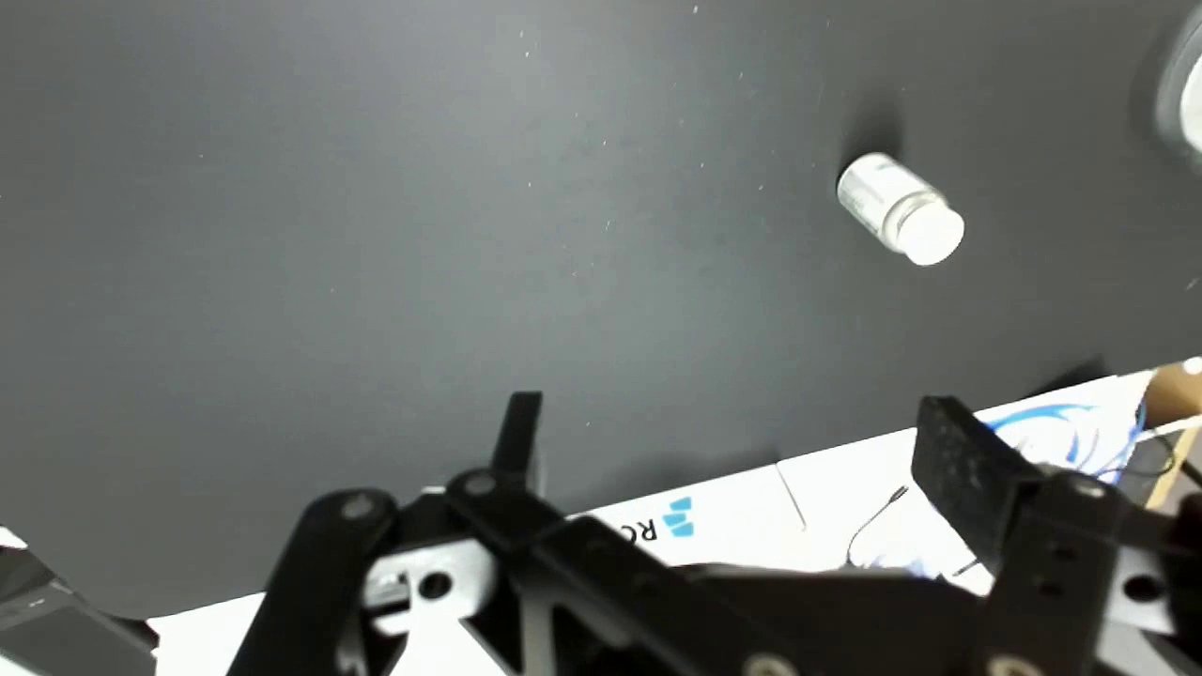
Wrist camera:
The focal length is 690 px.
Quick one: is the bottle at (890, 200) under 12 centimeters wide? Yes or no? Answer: Yes
